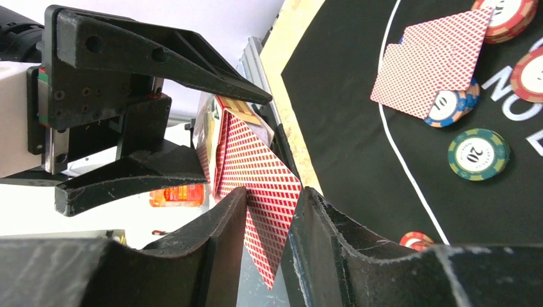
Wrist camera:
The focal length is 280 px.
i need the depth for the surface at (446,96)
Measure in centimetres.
That's 23.6 centimetres.
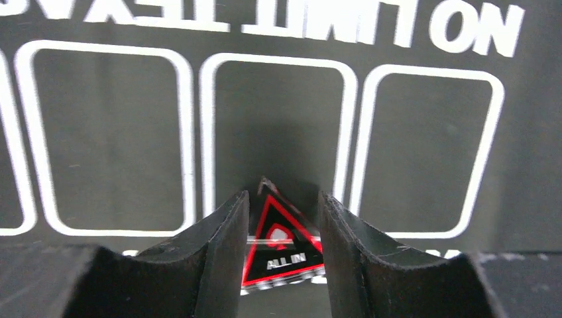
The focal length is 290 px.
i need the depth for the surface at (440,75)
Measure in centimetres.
That's 14.3 centimetres.
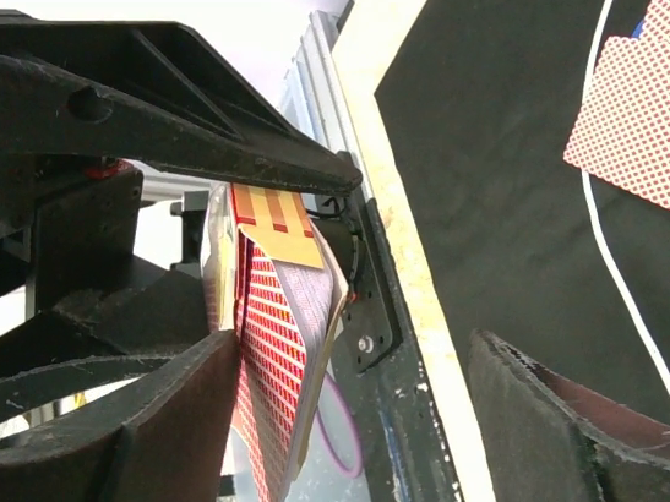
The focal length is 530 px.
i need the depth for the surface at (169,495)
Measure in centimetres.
That's 9.1 centimetres.
